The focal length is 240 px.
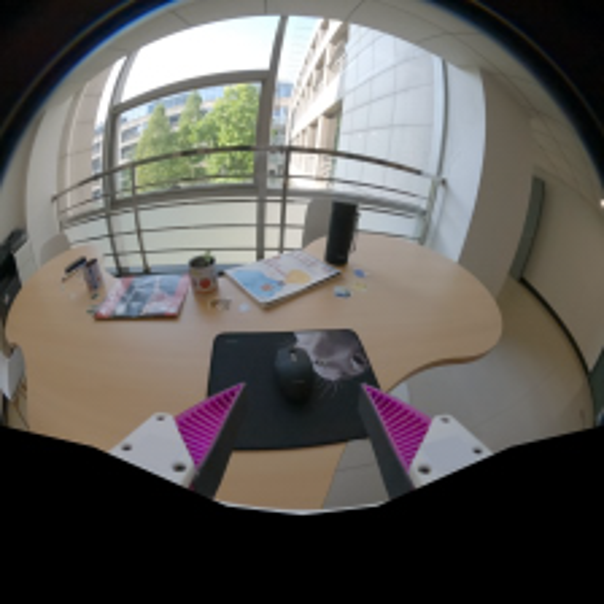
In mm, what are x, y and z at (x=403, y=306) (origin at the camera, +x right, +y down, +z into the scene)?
(277, 13, 609)

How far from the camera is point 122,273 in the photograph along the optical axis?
1879 mm

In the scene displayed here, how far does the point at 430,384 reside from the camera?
1.318 meters

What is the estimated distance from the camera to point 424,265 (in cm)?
86.1

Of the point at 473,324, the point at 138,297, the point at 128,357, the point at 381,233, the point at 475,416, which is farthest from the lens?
the point at 381,233

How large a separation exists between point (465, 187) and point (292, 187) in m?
1.434

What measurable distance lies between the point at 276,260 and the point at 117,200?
6.541ft

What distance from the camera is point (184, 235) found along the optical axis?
179.8 cm

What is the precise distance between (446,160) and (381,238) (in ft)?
4.617

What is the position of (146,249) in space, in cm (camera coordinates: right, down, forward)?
(-144.0, -48.0, 180.1)

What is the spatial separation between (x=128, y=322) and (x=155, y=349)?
0.140m

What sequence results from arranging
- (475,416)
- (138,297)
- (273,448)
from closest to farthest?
(273,448) < (138,297) < (475,416)

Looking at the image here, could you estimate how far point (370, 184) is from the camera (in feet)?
5.707

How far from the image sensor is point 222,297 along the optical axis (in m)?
0.572

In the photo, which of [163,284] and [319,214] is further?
[319,214]

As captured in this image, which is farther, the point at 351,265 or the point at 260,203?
the point at 260,203

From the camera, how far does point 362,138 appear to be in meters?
2.012

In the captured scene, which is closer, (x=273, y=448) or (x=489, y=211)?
(x=273, y=448)

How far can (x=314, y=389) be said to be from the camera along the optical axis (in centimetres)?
38.0

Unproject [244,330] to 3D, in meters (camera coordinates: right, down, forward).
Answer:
(-0.123, 0.061, 0.486)

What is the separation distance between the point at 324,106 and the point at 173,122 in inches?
53.22

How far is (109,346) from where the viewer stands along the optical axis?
38.5cm

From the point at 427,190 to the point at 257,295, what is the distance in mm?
2012
